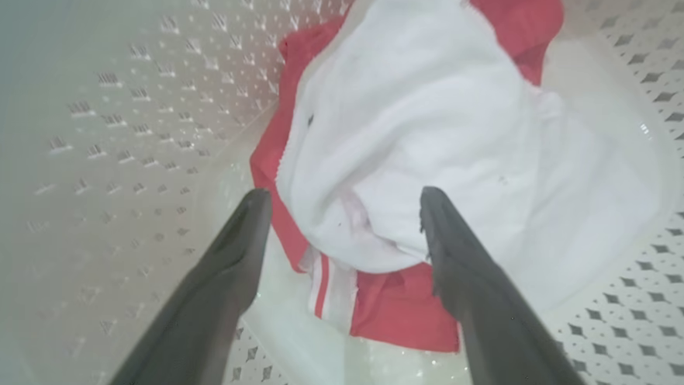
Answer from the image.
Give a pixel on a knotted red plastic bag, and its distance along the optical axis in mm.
This photo doesn't show any knotted red plastic bag.
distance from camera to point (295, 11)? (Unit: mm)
Maybe 128 mm.
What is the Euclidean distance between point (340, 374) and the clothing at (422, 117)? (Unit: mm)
Roughly 152 mm.
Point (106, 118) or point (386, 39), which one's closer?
That's point (106, 118).
